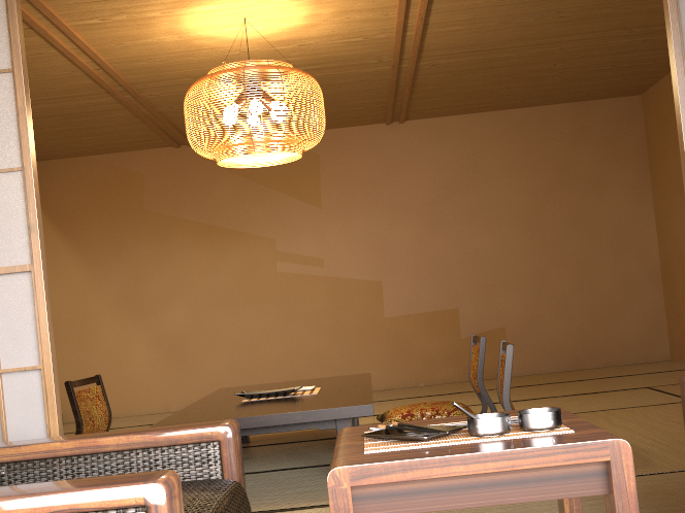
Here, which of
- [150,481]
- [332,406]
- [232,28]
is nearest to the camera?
[150,481]

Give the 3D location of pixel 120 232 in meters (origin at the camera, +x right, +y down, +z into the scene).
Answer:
(-2.11, -0.23, 8.68)

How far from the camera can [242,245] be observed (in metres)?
8.64

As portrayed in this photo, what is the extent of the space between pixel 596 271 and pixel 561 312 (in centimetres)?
51

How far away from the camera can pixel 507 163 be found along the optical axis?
28.3 ft

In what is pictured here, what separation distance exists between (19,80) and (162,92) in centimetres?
406

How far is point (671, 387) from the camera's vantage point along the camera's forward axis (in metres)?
6.37

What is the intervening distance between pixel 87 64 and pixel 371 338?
152 inches

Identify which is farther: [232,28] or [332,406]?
[232,28]

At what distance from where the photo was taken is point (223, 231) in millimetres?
8658

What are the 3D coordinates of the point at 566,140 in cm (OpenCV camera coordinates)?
(210, -108, 862)

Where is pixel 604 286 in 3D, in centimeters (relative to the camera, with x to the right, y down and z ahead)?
(244, 29, 853)

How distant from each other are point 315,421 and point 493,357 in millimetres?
4674

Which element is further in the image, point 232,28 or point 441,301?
point 441,301

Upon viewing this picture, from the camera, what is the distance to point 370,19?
18.2 feet

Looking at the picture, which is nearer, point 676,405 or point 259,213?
point 676,405

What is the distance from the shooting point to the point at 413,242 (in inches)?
339

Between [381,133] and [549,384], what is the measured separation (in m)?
2.86

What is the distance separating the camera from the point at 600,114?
862 centimetres

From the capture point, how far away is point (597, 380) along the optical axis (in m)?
7.37

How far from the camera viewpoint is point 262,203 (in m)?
8.66

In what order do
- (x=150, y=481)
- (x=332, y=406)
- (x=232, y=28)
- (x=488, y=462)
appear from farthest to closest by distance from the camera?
(x=232, y=28) → (x=332, y=406) → (x=488, y=462) → (x=150, y=481)

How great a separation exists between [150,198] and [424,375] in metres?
3.08
